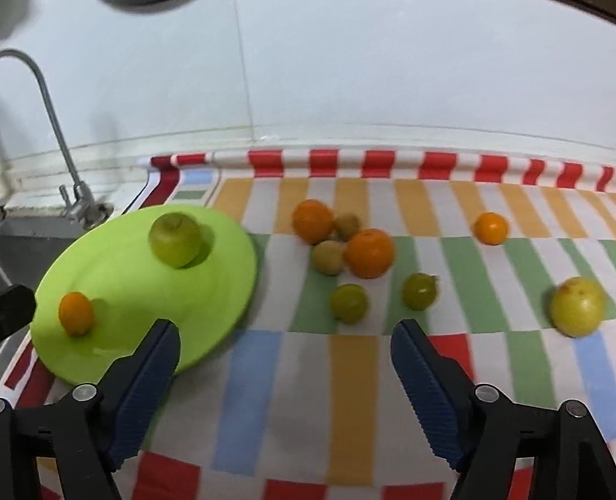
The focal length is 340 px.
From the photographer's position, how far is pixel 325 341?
246 mm

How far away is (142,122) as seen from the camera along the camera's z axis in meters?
0.406

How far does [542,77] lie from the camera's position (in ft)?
1.039

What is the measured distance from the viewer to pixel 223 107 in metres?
0.390

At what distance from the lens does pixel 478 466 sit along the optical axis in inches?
2.06

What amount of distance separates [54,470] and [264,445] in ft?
0.516

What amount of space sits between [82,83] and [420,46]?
446mm

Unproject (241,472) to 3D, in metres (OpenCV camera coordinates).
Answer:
(-0.037, 0.135, 0.173)

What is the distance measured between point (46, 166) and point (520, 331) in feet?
2.230

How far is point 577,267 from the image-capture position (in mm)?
277

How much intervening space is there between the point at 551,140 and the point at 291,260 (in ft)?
1.277

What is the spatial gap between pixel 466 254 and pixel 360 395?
0.174 meters

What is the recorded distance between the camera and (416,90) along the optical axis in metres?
0.356

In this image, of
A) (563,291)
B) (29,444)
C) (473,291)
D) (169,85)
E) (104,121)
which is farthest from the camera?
(104,121)

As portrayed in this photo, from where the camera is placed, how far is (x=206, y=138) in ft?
1.375

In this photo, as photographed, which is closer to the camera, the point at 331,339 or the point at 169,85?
the point at 331,339

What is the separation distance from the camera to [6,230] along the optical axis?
0.412m

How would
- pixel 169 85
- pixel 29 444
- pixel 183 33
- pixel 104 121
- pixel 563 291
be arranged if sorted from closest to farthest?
pixel 29 444, pixel 563 291, pixel 183 33, pixel 169 85, pixel 104 121

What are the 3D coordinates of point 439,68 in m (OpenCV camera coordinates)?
(0.155, -0.204, 0.335)

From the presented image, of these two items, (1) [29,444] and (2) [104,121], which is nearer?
(1) [29,444]

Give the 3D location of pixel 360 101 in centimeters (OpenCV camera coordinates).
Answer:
(6.4, -17.3, 37.4)

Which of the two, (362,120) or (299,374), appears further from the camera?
(362,120)

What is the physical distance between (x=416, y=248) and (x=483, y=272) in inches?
2.73
